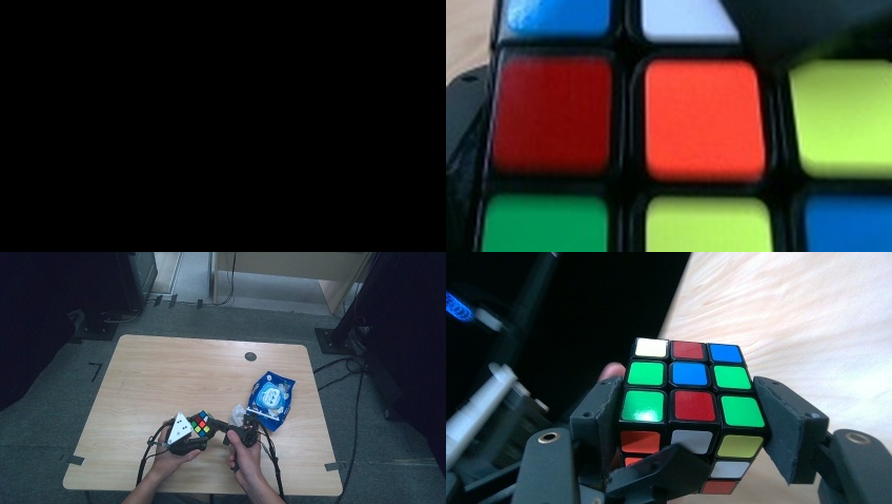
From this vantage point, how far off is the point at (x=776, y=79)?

~77 millimetres

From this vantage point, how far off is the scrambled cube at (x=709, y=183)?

~71 millimetres

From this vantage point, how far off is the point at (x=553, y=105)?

~74 millimetres

